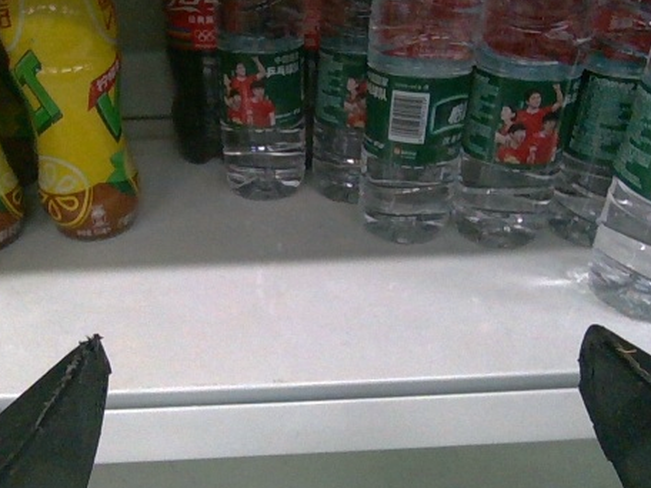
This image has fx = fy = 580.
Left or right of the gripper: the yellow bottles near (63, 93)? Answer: Left, as far as I can tell.
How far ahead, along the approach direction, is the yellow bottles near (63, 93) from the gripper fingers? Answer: Around 259 millimeters forward.
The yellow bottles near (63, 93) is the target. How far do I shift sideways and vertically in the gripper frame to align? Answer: Shift 140 millimeters left and 29 millimeters down.
